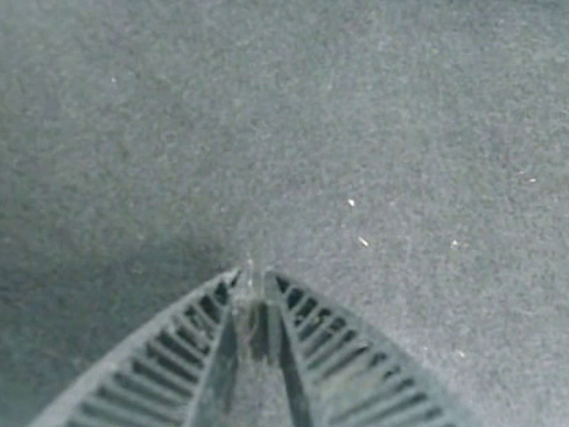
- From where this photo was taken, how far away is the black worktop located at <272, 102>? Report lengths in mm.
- It's 162 mm away.
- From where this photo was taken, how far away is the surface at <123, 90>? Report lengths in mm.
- It's 157 mm away.
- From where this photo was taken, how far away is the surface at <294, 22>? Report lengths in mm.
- It's 166 mm away.
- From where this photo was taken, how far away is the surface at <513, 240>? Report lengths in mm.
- It's 165 mm away.
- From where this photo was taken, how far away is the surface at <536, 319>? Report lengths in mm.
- It's 162 mm away.
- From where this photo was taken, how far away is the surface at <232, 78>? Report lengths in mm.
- It's 161 mm away.
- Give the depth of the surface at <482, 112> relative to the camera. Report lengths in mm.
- Around 169 mm.
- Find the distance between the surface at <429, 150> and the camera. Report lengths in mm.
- Roughly 165 mm.
